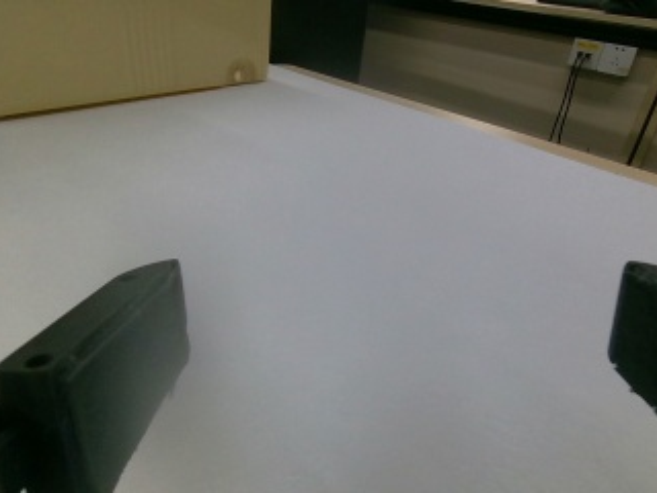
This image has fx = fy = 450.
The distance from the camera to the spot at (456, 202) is 12.9in.
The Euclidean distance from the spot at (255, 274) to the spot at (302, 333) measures 2.1in.
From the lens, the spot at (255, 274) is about 9.8in away.
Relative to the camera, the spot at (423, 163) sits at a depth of 15.2in.
